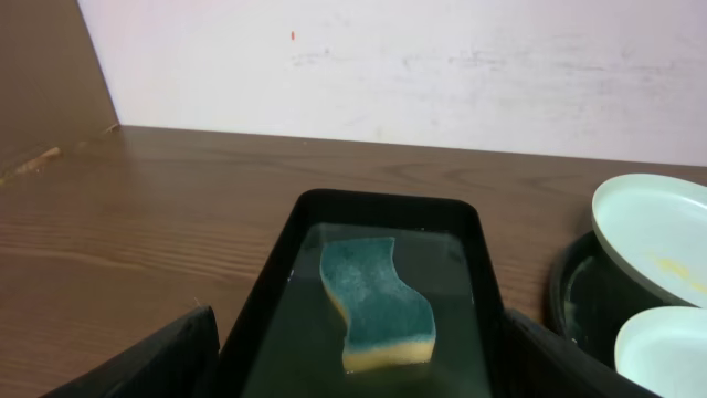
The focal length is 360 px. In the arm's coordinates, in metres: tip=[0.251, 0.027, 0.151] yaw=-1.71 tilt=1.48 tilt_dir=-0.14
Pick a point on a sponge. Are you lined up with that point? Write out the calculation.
Sponge: pixel (387, 311)
Spot straight below the gripper: below the picture
Offset right in the picture ≈ 0.027 m
Offset up in the picture ≈ 0.120 m
Picture right, in the arm's axes = (cos(yaw), sin(yaw)) = (cos(-1.71), sin(-1.71)) = (-0.139, -0.990)
Picture up, in the arm's axes = (-sin(yaw), cos(yaw)) = (0.990, -0.139)
Move = offset right × picture right + offset up × picture up = 0.027 × (-0.139, -0.990) + 0.120 × (0.990, -0.139) = (0.115, -0.043) m
Target = tip + move = (0.251, 0.027) + (0.115, -0.043) = (0.366, -0.016) m
Distance to move = √(0.115² + (-0.043)²) = 0.123 m
Lined up (within 0.02 m)? 0.123 ≥ 0.02, so no
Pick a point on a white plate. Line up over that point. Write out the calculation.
White plate: pixel (649, 208)
Spot straight below the gripper: below the picture
Offset right in the picture ≈ 0.327 m
Offset up in the picture ≈ 0.269 m
Picture right, in the arm's axes = (cos(yaw), sin(yaw)) = (cos(-1.71), sin(-1.71)) = (-0.139, -0.990)
Picture up, in the arm's axes = (-sin(yaw), cos(yaw)) = (0.990, -0.139)
Move = offset right × picture right + offset up × picture up = 0.327 × (-0.139, -0.990) + 0.269 × (0.990, -0.139) = (0.221, -0.361) m
Target = tip + move = (0.251, 0.027) + (0.221, -0.361) = (0.472, -0.334) m
Distance to move = √(0.221² + (-0.361)²) = 0.423 m
Lined up to begin with (within 0.02 m)? 0.423 ≥ 0.02, so no
